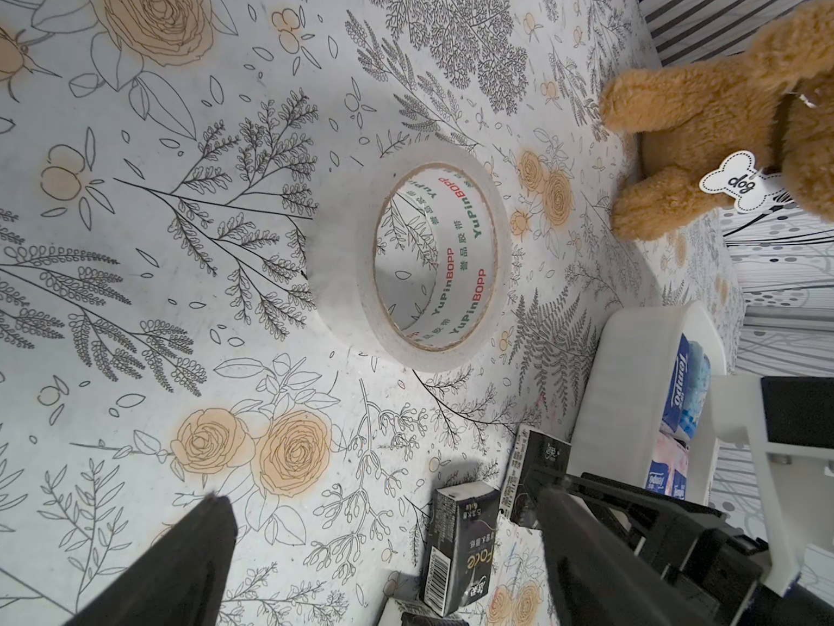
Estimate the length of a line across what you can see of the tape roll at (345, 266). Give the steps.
Real size ≈ 9.2 cm
Opposite edges: (380, 354), (446, 144)
Size in the image = √((446 - 380)² + (354 - 144)²) = 220 px
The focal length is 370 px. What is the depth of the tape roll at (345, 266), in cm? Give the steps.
Distance = focal length · real size / size in the image = 370 · 9.2 / 220 = 15.5 cm
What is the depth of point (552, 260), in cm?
29.9
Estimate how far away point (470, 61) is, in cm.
23.3
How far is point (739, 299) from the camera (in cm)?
65.4
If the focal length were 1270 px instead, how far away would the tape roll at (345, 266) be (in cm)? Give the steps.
Distance = focal length · real size / size in the image = 1270 · 9.2 / 220 = 53.1 cm
